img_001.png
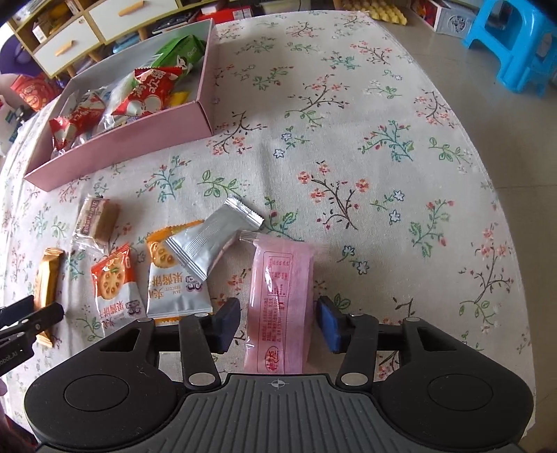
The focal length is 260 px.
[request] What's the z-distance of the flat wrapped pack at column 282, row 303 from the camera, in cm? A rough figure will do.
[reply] 12 cm
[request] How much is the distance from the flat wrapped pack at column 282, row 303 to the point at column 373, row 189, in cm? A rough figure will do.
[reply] 11 cm
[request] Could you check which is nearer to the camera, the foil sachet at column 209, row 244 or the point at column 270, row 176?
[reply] the foil sachet at column 209, row 244
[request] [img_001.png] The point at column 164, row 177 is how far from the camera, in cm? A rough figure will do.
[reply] 21 cm
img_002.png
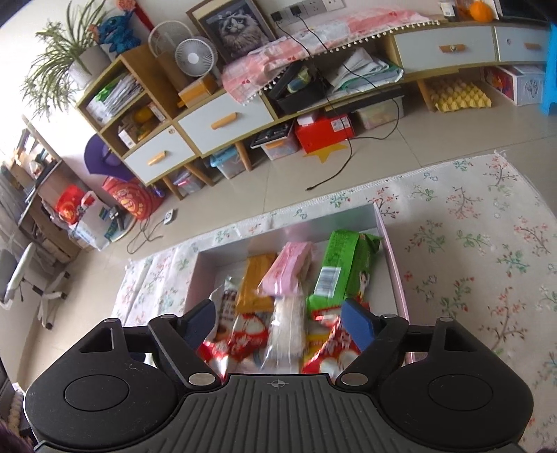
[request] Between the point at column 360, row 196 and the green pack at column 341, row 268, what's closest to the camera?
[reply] the green pack at column 341, row 268
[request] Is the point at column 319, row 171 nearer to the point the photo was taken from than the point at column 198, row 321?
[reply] no
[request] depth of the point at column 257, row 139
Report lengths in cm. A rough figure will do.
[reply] 104 cm
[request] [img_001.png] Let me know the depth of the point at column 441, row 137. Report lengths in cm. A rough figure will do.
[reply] 19 cm
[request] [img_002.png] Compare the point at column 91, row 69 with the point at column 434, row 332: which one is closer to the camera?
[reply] the point at column 434, row 332
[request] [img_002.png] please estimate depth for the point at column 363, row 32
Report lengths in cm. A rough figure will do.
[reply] 64 cm
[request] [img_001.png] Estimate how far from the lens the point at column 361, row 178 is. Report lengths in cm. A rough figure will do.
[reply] 19 cm
